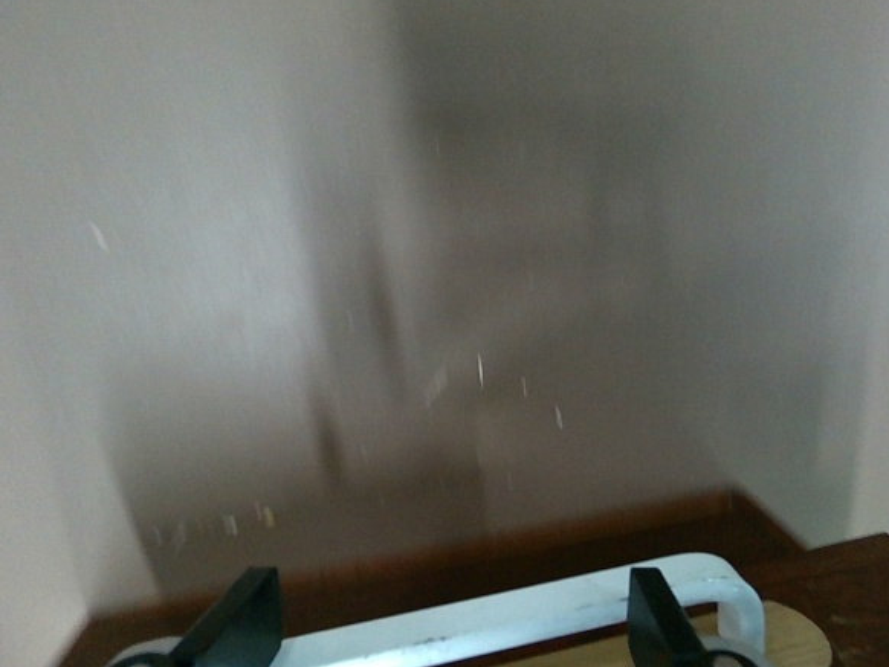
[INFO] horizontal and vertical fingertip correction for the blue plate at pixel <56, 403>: Not in the image
